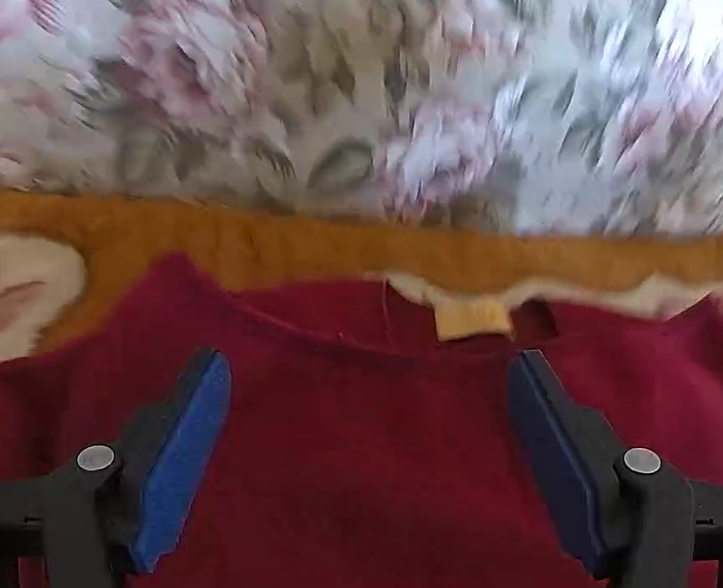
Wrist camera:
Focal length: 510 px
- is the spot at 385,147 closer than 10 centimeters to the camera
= no
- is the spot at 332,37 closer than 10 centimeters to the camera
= no
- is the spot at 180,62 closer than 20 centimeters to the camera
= no
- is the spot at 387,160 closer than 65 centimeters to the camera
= yes
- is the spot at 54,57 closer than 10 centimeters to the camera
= no
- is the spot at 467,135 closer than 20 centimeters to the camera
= no
